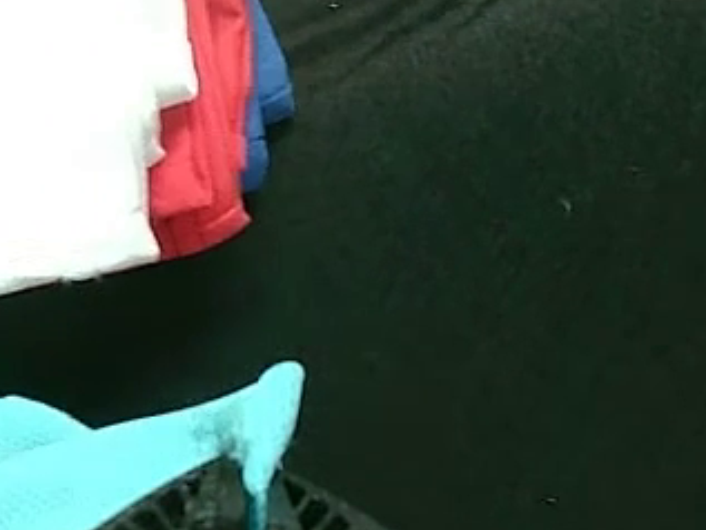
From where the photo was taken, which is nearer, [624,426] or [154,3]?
[154,3]

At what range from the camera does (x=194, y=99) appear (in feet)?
0.708

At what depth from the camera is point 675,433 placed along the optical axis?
291 mm

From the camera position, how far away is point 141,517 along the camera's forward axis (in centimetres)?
11.9

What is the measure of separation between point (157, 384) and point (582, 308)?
12.0cm

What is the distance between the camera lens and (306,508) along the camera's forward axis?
0.125 meters

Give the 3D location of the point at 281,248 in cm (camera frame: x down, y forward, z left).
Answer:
(-0.4, 26.7, 1.9)

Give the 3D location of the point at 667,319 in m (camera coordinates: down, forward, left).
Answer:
(0.016, 0.295, -0.089)

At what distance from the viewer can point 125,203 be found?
0.198m

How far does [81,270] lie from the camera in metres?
0.196

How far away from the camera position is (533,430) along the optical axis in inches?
11.02

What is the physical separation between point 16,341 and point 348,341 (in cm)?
8.5

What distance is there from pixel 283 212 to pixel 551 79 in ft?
0.285

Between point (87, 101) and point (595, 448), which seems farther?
point (595, 448)

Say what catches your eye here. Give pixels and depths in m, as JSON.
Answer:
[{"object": "blue shirt", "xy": [268, 65], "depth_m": 0.259}]

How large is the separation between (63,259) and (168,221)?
0.106 ft

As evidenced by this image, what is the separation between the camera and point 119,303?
25.4cm
